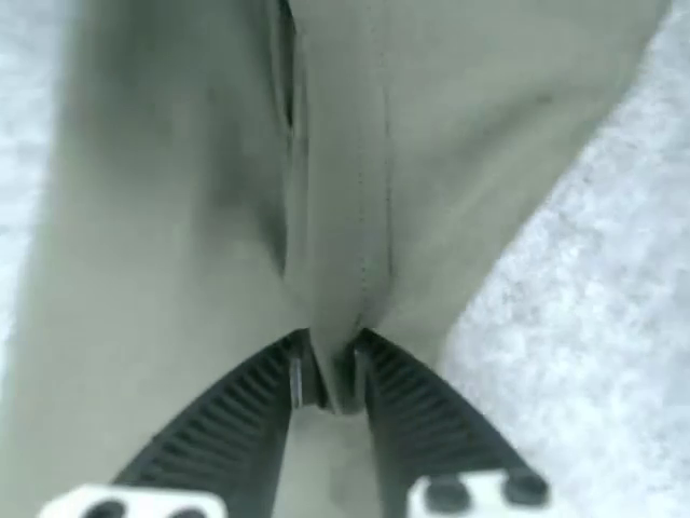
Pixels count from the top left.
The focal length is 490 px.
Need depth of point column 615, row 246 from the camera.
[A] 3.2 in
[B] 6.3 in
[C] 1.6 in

[B]

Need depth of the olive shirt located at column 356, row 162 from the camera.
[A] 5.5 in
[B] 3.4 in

[A]

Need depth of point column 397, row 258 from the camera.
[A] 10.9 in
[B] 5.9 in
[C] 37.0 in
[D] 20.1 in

[B]

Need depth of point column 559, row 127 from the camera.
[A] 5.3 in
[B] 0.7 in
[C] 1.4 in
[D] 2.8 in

[A]

